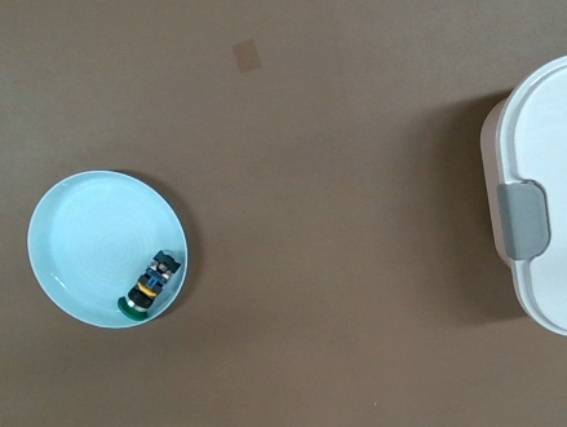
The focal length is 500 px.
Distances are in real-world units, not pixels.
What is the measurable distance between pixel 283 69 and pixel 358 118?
0.314 feet

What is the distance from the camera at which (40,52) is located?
1.841 feet

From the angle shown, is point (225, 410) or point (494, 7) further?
point (225, 410)

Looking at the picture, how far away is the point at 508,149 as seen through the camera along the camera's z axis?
1.314 feet

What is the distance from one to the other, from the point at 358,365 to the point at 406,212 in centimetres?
19.4

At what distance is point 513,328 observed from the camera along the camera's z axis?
0.577m

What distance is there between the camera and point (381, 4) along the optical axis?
0.530m

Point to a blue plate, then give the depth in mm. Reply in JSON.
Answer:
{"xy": [87, 240], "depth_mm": 592}

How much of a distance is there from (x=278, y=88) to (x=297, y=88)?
2.1cm

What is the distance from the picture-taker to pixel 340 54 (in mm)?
541

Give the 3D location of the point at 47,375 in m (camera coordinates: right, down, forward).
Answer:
(-0.300, 0.206, 0.626)

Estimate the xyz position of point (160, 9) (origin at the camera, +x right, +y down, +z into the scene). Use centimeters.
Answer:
(-12.9, -21.3, 54.6)

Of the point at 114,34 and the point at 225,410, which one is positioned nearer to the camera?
the point at 114,34

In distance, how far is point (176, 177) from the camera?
574 mm

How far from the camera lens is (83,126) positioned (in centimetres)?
57.1

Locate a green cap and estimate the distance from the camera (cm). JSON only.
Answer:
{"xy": [149, 289], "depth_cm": 55.7}

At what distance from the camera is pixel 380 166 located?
21.93 inches

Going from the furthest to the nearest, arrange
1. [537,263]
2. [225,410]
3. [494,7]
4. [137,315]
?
1. [225,410]
2. [137,315]
3. [494,7]
4. [537,263]

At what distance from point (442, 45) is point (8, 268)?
558mm
